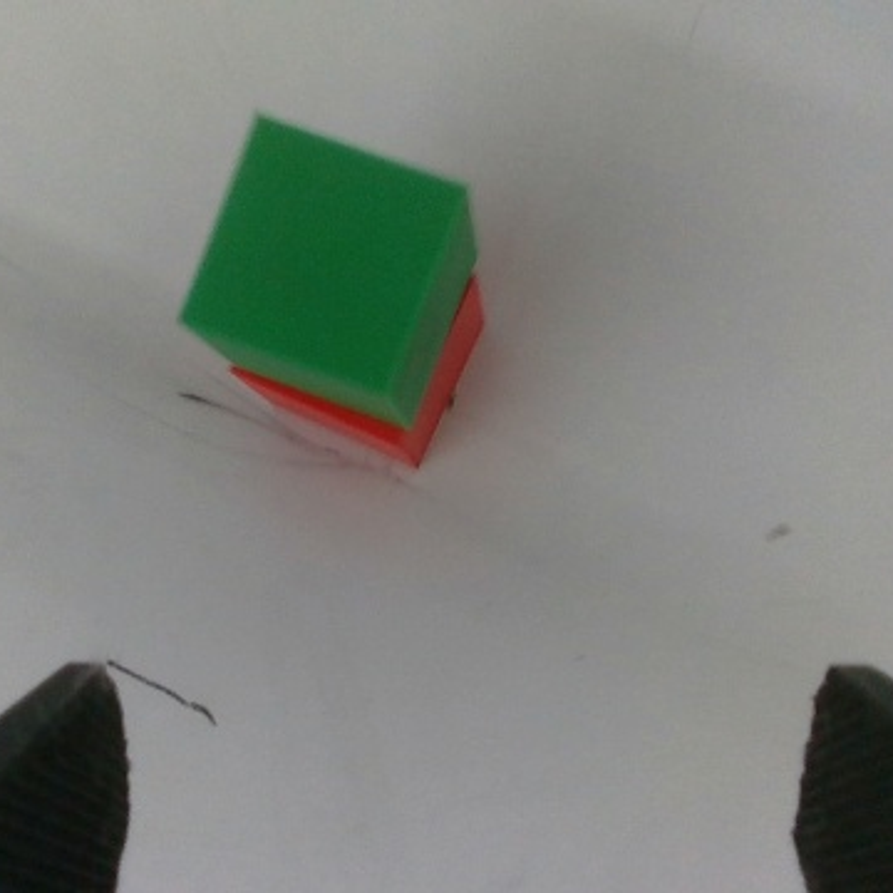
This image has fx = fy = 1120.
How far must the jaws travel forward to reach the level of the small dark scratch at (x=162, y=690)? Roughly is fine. 20 centimeters.
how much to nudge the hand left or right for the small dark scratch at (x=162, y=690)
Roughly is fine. Left by 8 centimeters.
